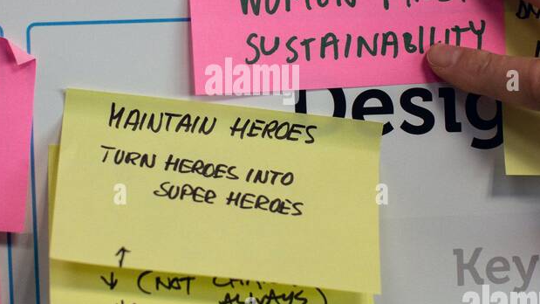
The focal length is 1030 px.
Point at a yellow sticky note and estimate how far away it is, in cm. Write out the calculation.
Pixel: (218, 191)
Opposite edges: (59, 170), (377, 211)
Span in pixels = sqrt((377 - 59)**2 + (211 - 170)**2) = 321 px
True span ~ 12.6 cm
Distance = focal length * true span / span in pixels = 1030 * 12.6 / 321 = 40.4 cm
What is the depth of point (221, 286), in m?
0.41
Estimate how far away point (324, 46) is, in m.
0.41
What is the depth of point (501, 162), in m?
0.42
